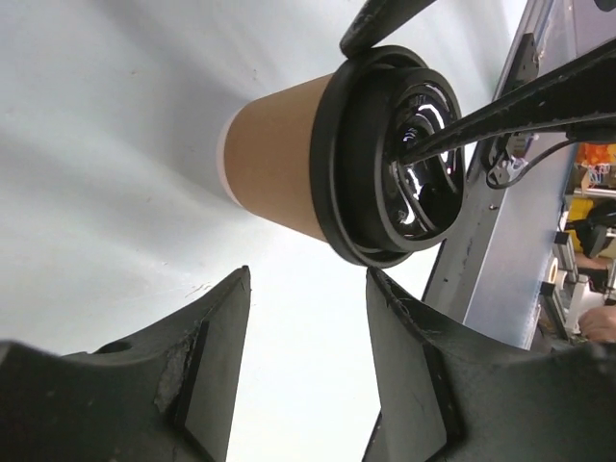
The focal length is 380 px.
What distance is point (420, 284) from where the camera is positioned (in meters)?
0.395

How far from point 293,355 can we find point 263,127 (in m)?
0.168

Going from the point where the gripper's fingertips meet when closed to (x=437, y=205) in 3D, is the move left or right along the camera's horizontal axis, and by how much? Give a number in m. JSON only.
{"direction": "right", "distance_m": 0.057}

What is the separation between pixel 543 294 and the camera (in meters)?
0.757

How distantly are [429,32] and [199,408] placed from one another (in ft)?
1.165

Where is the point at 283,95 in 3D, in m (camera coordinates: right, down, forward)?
(-0.012, -0.061, 0.166)

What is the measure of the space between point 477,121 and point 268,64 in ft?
0.459

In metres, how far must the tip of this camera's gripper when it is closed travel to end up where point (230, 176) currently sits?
0.073

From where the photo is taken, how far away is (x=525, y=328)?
744 millimetres

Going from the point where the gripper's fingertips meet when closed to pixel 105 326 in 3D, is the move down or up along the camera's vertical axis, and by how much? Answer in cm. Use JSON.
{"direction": "down", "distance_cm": 2.5}

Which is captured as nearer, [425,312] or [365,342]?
[425,312]

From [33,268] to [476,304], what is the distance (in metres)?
0.507

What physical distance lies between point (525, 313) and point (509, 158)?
37.6cm

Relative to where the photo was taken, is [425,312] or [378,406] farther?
[378,406]

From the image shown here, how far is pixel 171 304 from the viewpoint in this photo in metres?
0.193

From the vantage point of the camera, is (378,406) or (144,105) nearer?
(144,105)

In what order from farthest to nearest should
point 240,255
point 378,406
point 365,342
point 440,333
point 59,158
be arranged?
point 378,406, point 365,342, point 240,255, point 59,158, point 440,333

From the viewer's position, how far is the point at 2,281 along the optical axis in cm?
14.1

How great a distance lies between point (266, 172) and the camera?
0.524 feet

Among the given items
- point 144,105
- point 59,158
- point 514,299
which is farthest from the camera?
point 514,299

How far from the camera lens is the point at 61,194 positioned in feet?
0.495

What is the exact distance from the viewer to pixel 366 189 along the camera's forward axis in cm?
12.7

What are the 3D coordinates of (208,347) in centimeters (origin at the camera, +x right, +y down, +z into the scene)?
(-2.5, 2.8, 9.2)

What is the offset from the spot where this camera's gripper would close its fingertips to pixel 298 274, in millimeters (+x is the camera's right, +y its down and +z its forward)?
(-7, 10, 108)

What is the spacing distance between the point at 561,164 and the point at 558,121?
2.600 ft

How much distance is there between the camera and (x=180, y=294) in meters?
0.196

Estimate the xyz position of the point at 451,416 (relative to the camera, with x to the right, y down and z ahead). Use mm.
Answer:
(24, 31, 63)
